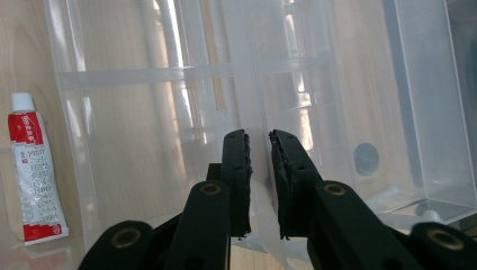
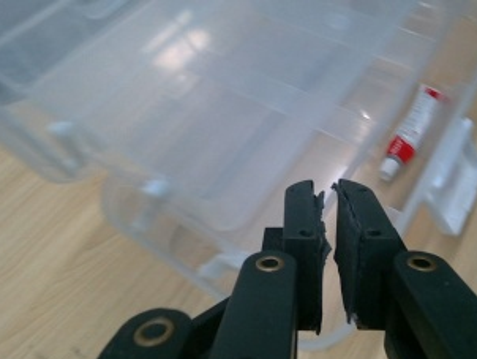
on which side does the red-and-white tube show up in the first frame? left
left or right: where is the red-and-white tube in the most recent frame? right
